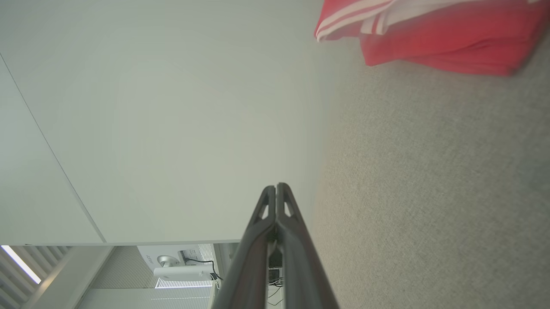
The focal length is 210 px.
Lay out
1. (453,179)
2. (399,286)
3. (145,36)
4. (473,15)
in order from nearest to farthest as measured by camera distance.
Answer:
(473,15) → (453,179) → (399,286) → (145,36)

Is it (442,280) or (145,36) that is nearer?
(442,280)

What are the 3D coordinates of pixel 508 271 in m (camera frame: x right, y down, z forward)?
(0.122, 0.061, 0.102)

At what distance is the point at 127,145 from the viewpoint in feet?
1.967

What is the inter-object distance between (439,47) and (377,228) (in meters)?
0.170

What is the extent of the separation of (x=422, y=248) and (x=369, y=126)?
129mm

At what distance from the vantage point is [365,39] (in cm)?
16.7

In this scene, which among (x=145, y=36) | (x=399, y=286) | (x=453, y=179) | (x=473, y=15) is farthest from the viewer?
(x=145, y=36)

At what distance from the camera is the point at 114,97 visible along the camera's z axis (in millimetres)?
532

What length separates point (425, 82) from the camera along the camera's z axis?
0.157 meters

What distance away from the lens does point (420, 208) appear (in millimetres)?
163

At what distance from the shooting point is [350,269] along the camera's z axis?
0.288 metres

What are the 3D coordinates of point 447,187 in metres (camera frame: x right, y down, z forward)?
(0.116, 0.023, 0.140)

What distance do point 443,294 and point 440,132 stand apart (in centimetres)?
11.2

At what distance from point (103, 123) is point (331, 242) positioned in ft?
2.105

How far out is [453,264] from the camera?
0.135m

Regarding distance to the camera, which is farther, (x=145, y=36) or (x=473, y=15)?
(x=145, y=36)

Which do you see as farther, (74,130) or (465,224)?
(74,130)

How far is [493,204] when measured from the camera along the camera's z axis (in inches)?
4.39

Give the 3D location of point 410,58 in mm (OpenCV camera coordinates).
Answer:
(99, -69, 153)

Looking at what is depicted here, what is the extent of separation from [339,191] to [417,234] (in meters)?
0.160

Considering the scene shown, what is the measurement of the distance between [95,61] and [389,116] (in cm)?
63.5

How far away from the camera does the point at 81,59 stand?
0.486m
